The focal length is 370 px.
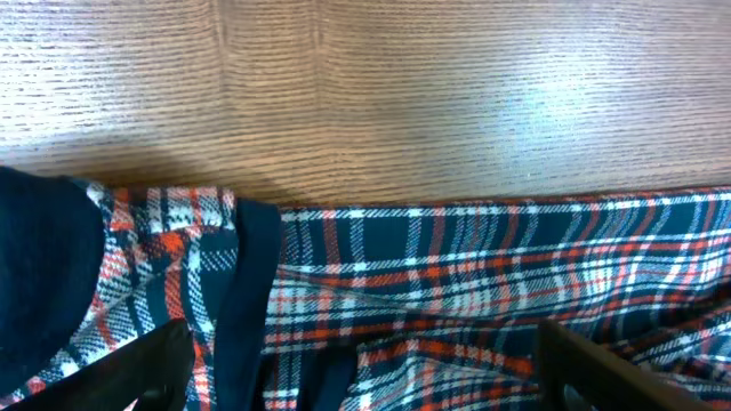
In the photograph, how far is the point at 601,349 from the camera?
7.4 centimetres

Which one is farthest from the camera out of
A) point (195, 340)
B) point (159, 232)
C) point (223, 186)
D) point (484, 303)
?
point (484, 303)

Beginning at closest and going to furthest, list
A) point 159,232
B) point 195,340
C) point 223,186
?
point 159,232 → point 195,340 → point 223,186

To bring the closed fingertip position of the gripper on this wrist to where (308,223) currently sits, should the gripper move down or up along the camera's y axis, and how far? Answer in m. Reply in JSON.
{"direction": "up", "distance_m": 0.027}

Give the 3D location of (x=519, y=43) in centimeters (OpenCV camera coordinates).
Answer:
(7.2, -7.7, 17.3)

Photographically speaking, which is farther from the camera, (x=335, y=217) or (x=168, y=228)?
(x=335, y=217)

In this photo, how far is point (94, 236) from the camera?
0.299ft

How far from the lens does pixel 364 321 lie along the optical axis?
0.175m

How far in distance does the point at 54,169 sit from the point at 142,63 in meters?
0.050

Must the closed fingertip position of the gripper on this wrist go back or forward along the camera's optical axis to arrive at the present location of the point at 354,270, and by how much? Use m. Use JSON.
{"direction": "forward", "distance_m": 0.057}

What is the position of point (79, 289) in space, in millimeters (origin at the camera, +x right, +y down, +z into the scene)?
(-70, 20, 90)

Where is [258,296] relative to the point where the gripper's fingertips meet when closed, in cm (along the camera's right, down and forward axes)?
(-3.7, -0.3, 3.4)

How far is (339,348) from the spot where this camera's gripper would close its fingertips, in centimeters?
8.7

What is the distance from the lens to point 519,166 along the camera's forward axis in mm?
189

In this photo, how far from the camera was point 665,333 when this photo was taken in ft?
0.747

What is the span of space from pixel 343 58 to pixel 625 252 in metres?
0.192

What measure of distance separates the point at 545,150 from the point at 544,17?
0.063 meters

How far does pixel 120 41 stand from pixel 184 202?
0.222 ft

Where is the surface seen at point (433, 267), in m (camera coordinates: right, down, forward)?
(0.031, 0.028, 0.171)

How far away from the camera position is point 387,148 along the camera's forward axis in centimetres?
16.7

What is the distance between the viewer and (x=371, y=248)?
0.157m

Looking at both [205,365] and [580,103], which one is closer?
[205,365]

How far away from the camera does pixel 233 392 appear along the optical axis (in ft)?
0.453

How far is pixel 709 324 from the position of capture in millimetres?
233

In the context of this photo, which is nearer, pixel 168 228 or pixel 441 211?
pixel 168 228

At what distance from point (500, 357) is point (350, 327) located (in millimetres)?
89

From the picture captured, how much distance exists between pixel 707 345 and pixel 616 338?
61mm
